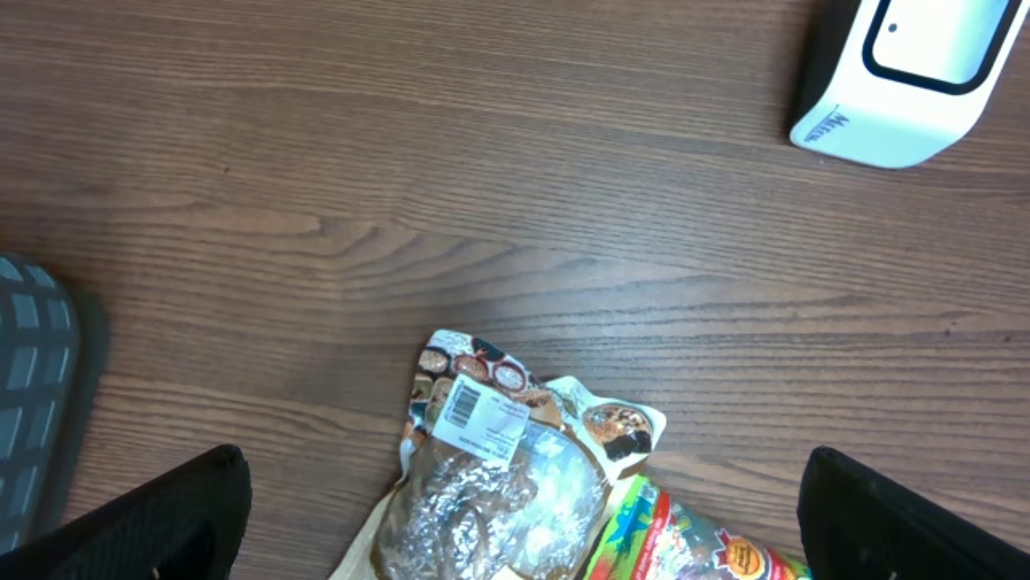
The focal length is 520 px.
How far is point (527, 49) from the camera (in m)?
0.364
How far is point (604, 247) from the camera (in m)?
0.352
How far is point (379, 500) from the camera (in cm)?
33.5
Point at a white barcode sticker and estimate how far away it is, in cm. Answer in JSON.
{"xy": [480, 424], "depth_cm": 30.5}
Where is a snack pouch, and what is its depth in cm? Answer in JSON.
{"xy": [527, 450], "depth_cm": 30.3}
